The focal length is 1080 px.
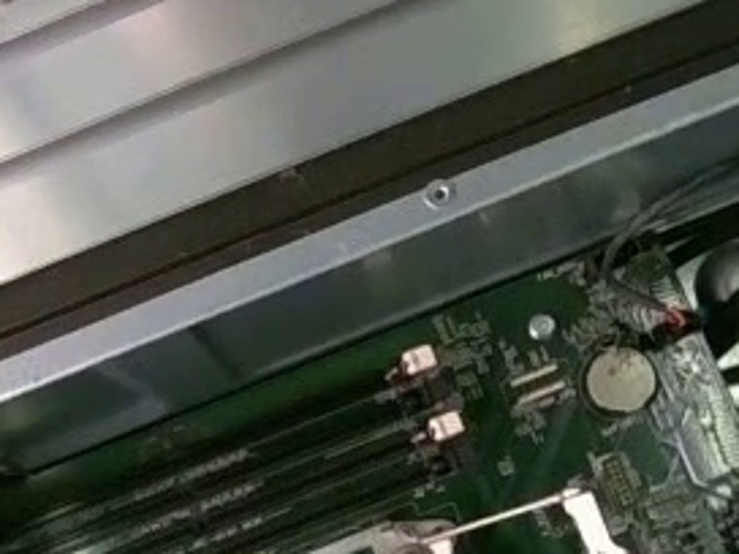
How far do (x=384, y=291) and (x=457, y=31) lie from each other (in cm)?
12.4

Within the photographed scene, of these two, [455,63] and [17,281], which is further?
[455,63]

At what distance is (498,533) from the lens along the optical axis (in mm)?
316

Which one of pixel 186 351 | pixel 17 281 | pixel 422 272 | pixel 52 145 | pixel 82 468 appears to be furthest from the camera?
pixel 52 145

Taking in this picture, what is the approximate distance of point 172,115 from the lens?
0.37m

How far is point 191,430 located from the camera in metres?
0.32

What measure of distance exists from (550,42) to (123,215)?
15.4cm

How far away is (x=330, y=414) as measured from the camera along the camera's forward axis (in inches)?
12.63

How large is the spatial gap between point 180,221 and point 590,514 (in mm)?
141

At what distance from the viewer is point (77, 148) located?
0.37 metres

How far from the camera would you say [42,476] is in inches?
12.36

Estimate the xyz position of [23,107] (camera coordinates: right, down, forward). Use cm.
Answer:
(-11.8, -5.7, 36.9)

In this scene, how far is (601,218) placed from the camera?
0.30m

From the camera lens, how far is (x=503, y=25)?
0.38m

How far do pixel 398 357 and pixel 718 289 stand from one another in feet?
0.35

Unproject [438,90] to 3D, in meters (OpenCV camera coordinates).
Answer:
(0.022, -0.061, 0.372)

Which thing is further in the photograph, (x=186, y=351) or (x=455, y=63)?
(x=455, y=63)

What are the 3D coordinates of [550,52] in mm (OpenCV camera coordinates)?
(60, -74, 375)

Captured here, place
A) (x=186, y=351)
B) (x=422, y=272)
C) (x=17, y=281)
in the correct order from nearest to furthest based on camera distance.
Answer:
(x=17, y=281), (x=186, y=351), (x=422, y=272)

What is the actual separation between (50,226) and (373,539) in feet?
0.50

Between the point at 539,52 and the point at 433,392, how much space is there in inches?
5.19

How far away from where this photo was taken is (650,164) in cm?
26.4

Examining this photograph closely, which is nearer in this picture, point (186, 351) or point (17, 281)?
point (17, 281)
